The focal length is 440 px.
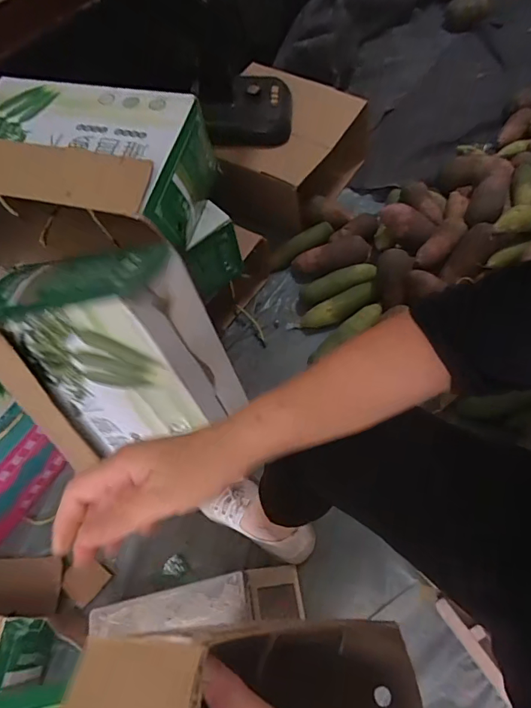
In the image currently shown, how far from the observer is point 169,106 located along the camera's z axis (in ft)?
2.450

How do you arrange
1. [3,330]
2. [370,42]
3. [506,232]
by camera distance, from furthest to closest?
[370,42]
[506,232]
[3,330]

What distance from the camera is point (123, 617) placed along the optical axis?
64.1cm

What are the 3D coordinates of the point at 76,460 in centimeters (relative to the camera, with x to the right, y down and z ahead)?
(-28.6, 17.1, 72.2)

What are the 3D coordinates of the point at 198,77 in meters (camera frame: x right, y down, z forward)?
(-0.142, -0.633, 1.090)

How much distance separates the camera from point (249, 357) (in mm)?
936

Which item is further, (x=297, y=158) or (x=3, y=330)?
(x=297, y=158)

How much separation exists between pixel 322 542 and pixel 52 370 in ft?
1.646

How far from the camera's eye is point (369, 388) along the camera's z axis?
34.1cm

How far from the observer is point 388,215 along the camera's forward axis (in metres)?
0.997

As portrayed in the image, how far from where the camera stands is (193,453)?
0.298 metres

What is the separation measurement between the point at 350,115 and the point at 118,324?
0.875m

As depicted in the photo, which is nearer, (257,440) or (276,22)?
(257,440)

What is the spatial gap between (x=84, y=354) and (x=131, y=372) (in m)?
0.060

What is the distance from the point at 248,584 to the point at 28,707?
39.3 cm

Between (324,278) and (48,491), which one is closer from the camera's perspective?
(48,491)

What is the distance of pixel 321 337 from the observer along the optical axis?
0.958 metres

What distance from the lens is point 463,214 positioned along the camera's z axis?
996 millimetres

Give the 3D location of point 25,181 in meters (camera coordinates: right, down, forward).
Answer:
(-0.325, -0.235, 0.674)

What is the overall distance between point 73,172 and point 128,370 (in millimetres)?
292

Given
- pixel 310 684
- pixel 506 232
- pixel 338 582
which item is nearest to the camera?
pixel 310 684

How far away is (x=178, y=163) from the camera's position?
0.708 m

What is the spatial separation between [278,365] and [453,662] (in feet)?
1.965
